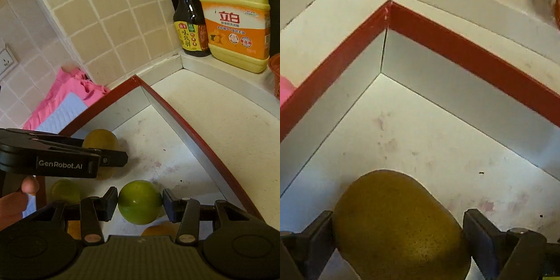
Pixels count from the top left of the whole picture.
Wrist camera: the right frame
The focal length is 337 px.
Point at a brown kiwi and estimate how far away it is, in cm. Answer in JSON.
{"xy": [399, 237], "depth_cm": 11.4}
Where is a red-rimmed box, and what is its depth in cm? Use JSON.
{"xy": [488, 64], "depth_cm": 17.6}
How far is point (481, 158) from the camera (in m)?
0.21
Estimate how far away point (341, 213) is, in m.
0.13
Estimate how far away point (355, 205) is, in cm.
12.5
